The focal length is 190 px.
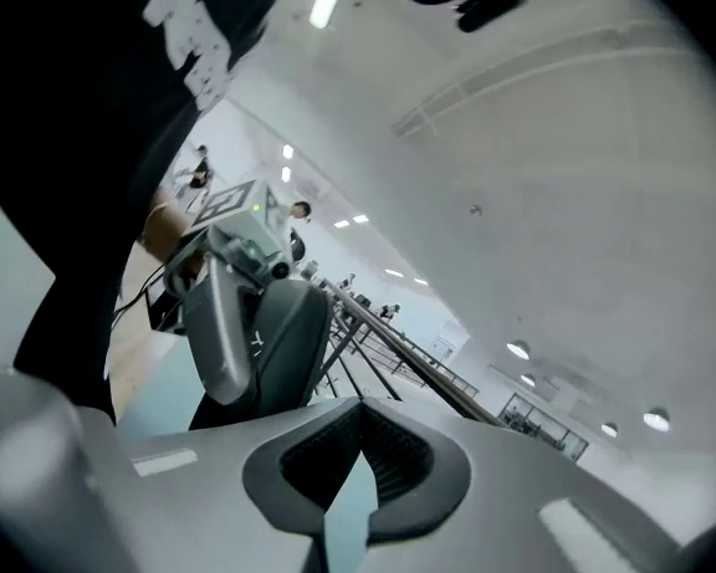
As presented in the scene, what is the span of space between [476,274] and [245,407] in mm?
4482

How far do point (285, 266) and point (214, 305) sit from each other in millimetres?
85

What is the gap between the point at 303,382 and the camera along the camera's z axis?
0.118 m

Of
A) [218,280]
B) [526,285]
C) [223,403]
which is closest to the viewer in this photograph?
[223,403]

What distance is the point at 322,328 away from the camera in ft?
0.454

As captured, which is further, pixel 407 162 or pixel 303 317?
pixel 407 162

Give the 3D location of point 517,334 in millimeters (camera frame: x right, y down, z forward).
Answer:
(4464, 1284, 4153)

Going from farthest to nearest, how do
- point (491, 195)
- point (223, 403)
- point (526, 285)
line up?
1. point (526, 285)
2. point (491, 195)
3. point (223, 403)

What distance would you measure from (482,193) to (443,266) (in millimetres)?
1664

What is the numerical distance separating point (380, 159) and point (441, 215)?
55.55 inches

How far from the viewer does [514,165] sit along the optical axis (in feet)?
5.794

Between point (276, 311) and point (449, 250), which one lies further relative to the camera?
point (449, 250)

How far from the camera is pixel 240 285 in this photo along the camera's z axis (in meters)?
0.135

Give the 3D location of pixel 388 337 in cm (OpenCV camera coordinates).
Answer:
(19.8, 33.1, 117.8)

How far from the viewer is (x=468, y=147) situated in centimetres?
200.7

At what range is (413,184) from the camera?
2858 mm

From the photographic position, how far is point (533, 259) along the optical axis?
2507 mm

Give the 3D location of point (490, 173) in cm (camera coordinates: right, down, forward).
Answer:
(181.6, -161.3, 208.8)

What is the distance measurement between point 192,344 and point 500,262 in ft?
13.809

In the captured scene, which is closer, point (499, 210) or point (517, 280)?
point (499, 210)

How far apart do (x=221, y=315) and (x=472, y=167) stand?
3.207 meters

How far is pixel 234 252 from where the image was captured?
137mm

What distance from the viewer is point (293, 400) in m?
0.108
